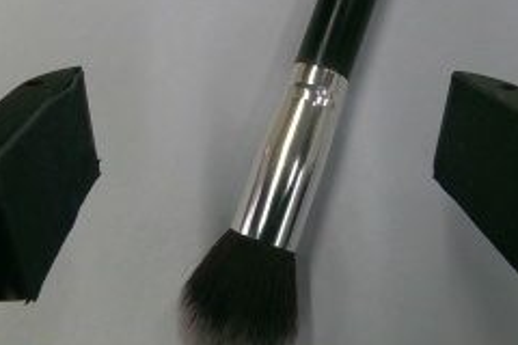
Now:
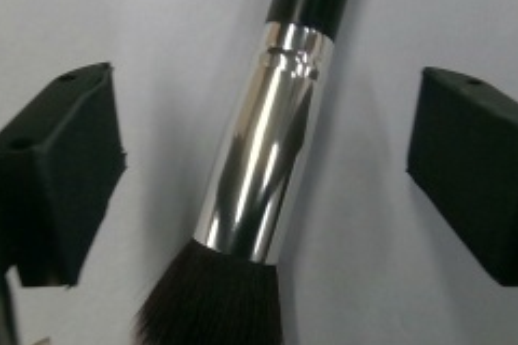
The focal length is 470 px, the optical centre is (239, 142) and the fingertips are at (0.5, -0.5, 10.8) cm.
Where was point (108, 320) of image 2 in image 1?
[158, 295]
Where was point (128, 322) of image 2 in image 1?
[175, 292]
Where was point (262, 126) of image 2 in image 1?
[288, 142]
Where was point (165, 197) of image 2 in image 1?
[207, 198]
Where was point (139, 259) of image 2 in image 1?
[185, 246]
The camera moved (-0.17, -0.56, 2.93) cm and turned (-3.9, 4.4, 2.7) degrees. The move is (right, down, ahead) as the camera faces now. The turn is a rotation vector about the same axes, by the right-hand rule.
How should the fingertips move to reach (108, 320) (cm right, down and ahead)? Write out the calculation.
In image 1: (158, 295)
Lens distortion: small
Corrected for the turn = (158, 295) rotated by (3.9, -4.4, -2.7) degrees = (129, 267)
Parallax in y = 267 - 320 = -53 px
Pixels from centre = 267 - 142 = 125 px
Depth = (focal length * move down - pixels from centre * move ahead) / parallax = (470 * (-0.56) - 125 * 2.93) / (-53) = (-263.2 - 366.25) / (-53) = -629.45 / (-53) = 11.9 cm
Right of the camera = (x - centre x) * depth / focal length = (108 - 239) * 11.9 / 470 = -3.3 cm
Down from the camera = (y - centre y) * depth / focal length = (320 - 142) * 11.9 / 470 = 4.5 cm
From the fingertips = (right, down, depth) - fingertips = (-3.3, 4.5, 11.9) - (0.5, -0.5, 10.8) = (-3.8, 5.0, 1.1) cm
Between the fingers? no
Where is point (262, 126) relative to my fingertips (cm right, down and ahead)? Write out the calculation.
In image 1: (288, 142)
Lens distortion: small
Corrected for the turn = (288, 142) rotated by (3.9, -4.4, -2.7) degrees = (251, 109)
Parallax in y = 109 - 126 = -17 px
Pixels from centre = 109 - 142 = -33 px
Depth = (focal length * move down - pixels from centre * move ahead) / parallax = (470 * (-0.56) - (-33) * 2.93) / (-17) = (-263.2 - (-96.69)) / (-17) = -166.51 / (-17) = 9.8 cm
Right of the camera = (x - centre x) * depth / focal length = (262 - 239) * 9.8 / 470 = 0.5 cm
Down from the camera = (y - centre y) * depth / focal length = (126 - 142) * 9.8 / 470 = -0.3 cm
From the fingertips = (right, down, depth) - fingertips = (0.5, -0.3, 9.8) - (0.5, -0.5, 10.8) = (0.0, 0.2, -1.0) cm
Between the fingers? yes
